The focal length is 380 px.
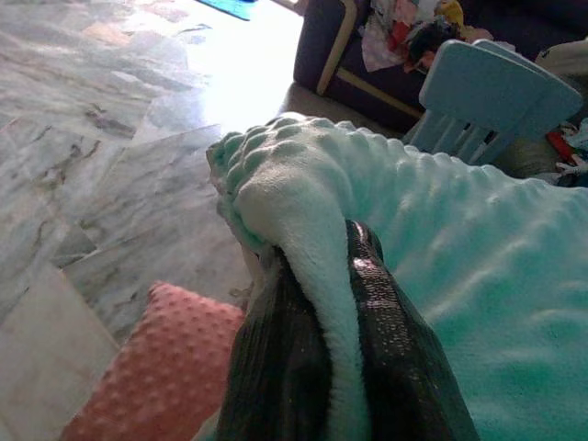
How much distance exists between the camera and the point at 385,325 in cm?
6.1

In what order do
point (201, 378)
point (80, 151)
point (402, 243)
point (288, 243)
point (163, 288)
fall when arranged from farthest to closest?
point (80, 151)
point (163, 288)
point (201, 378)
point (402, 243)
point (288, 243)

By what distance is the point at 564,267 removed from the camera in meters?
0.119

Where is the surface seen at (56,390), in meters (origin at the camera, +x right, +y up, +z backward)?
(-0.484, -0.342, -0.752)

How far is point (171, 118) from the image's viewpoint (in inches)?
56.69

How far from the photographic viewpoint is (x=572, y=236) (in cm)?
13.5

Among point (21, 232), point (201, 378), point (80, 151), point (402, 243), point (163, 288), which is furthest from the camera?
point (80, 151)

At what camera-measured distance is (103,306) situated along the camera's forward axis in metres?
0.889

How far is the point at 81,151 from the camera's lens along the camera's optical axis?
1178 mm

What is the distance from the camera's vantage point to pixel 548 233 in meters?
0.132

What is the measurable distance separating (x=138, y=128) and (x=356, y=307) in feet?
4.740

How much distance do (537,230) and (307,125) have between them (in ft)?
0.295

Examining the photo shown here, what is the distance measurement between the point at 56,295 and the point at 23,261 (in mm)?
125

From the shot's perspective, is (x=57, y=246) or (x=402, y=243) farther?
(x=57, y=246)

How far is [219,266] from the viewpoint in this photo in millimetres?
1071

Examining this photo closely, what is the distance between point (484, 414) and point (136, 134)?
1419 mm

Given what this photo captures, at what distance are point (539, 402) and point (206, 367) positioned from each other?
1.531ft

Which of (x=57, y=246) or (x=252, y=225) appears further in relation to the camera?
(x=57, y=246)

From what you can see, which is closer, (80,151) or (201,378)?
(201,378)

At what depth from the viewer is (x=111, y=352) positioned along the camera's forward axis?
83.1cm

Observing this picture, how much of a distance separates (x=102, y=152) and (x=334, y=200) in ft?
4.277

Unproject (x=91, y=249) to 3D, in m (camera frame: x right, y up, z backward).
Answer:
(-0.534, -0.076, -0.972)

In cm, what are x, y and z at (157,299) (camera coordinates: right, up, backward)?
(-20.7, -11.9, -55.7)
